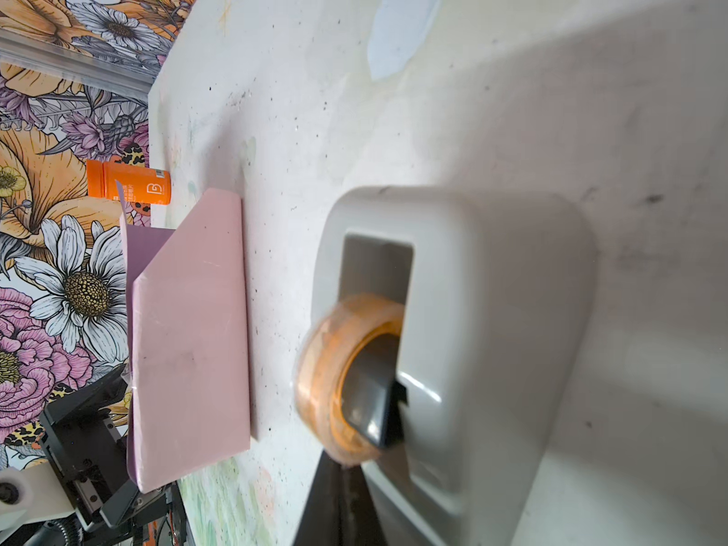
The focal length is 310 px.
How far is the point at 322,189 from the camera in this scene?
0.170 m

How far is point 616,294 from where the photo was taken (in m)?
0.079

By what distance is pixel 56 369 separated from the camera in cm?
64.2

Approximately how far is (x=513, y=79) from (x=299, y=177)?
12.4 centimetres

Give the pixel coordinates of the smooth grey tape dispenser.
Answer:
[500,331]

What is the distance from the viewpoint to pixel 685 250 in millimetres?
71

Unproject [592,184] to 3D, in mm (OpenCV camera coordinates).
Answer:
(56, -20, 82)

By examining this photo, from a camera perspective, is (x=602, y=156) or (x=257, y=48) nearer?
(x=602, y=156)

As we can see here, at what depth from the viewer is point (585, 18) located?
0.084m

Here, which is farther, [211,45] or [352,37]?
[211,45]

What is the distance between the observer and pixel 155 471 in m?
0.196

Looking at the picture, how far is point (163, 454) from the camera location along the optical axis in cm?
20.0

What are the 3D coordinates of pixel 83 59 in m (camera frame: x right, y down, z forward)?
(-0.569, -0.405, 0.592)

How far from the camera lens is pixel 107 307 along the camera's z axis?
692 mm

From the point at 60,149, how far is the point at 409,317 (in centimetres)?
88.6

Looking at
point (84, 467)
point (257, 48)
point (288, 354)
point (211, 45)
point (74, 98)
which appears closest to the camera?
point (288, 354)

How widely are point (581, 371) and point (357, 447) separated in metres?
0.061

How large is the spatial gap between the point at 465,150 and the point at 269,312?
0.554 feet
